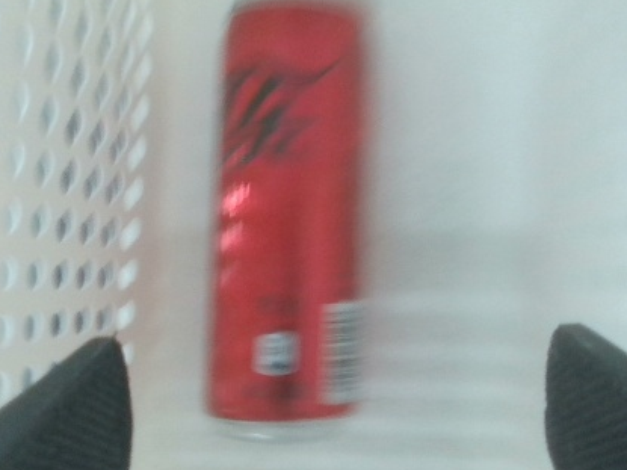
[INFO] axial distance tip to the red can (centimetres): 9.4
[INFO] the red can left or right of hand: left
